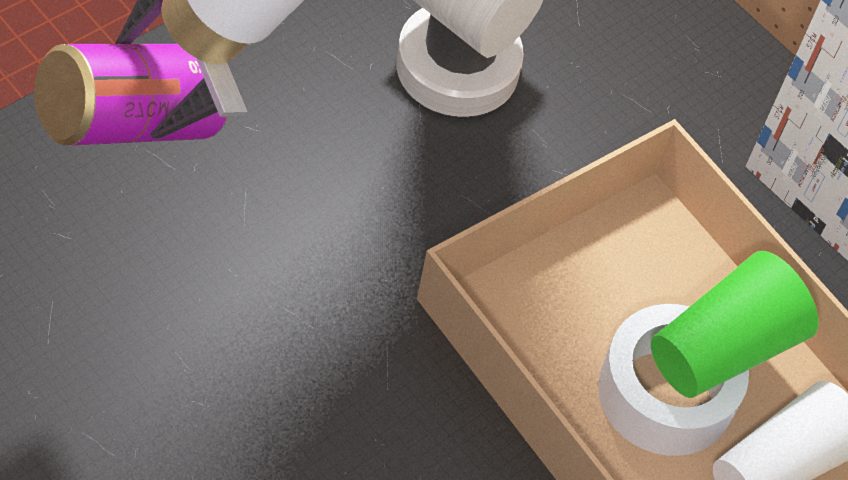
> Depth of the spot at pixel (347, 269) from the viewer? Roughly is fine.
148 centimetres.
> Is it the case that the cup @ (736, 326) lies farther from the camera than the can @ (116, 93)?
Yes.
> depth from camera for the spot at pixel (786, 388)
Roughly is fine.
146 centimetres.
